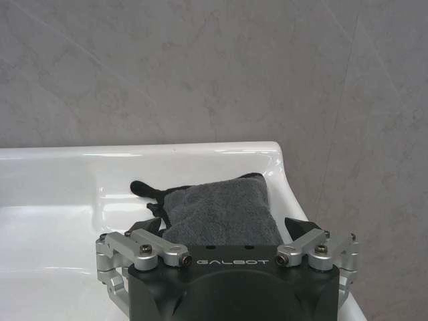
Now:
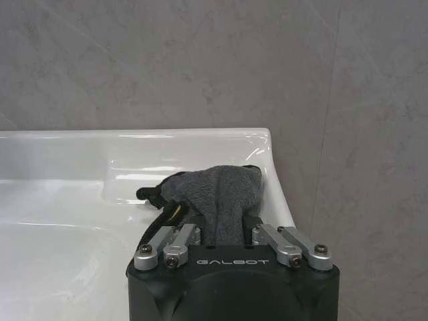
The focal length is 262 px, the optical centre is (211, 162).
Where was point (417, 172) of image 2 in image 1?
[417, 180]
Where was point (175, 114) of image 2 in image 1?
[172, 127]
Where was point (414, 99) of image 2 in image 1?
[422, 109]
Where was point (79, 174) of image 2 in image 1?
[60, 199]
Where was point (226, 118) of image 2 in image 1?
[230, 131]
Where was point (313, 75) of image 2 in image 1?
[325, 84]
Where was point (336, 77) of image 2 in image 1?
[348, 86]
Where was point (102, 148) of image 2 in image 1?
[88, 168]
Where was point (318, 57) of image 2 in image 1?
[332, 64]
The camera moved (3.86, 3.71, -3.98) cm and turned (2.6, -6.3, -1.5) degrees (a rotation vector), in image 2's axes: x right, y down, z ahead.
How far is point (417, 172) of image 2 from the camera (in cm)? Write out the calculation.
In image 1: (417, 180)
Lens distortion: small
With the camera's turn undone = (417, 180) rotated by (-2.6, 6.3, 1.5) degrees = (469, 201)
Parallax in x = 469 - 417 = 52 px
Pixels from centre = 469 - 211 = 258 px
Depth = (focal length * move right - pixels from centre * move ahead) / parallax = (262 * 3.86 - 258 * (-3.98)) / 52 = (1011.32 - (-1026.84)) / 52 = 2038.16 / 52 = 39.2 cm
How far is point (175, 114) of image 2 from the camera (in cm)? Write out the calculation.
In image 1: (172, 127)
Lens distortion: small
With the camera's turn undone = (172, 127) rotated by (-2.6, 6.3, 1.5) degrees = (202, 139)
Parallax in x = 202 - 175 = 27 px
Pixels from centre = 202 - 211 = -9 px
Depth = (focal length * move right - pixels from centre * move ahead) / parallax = (262 * 3.86 - (-9) * (-3.98)) / 27 = (1011.32 - 35.82) / 27 = 975.5 / 27 = 36.1 cm
